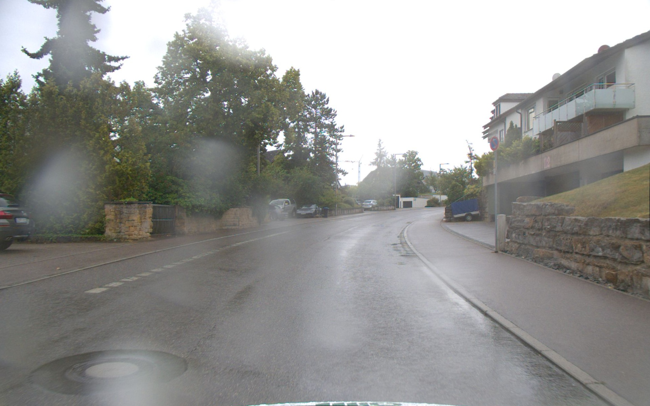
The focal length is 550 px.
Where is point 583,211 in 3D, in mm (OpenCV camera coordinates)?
(5853, 270, 12663)

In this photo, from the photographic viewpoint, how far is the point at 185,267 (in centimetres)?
1242

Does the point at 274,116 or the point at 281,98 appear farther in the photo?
the point at 281,98

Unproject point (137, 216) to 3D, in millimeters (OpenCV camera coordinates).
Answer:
(-6630, 546, 18811)

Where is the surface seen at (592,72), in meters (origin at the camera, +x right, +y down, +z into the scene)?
(14.77, -6.84, 30.83)

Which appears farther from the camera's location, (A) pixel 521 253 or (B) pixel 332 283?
(A) pixel 521 253

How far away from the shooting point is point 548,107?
3550 centimetres

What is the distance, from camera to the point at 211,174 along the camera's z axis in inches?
1030

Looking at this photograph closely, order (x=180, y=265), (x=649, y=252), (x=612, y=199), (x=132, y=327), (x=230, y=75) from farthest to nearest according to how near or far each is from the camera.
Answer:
(x=230, y=75), (x=180, y=265), (x=612, y=199), (x=649, y=252), (x=132, y=327)

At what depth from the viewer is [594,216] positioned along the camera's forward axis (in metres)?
12.1

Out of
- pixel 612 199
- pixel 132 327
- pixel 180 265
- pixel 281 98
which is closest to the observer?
pixel 132 327

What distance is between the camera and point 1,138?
1938 cm

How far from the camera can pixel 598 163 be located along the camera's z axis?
25.0 metres

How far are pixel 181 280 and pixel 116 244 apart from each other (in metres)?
7.85

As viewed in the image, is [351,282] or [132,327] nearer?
[132,327]

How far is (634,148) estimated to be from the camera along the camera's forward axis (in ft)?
60.8

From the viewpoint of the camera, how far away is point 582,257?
433 inches

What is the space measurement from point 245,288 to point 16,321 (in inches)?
150

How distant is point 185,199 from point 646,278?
725 inches

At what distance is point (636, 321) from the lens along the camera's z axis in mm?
6690

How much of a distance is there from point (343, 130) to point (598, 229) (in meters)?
53.2

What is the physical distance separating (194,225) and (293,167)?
37918 millimetres

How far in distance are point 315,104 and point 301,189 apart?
10.8 m
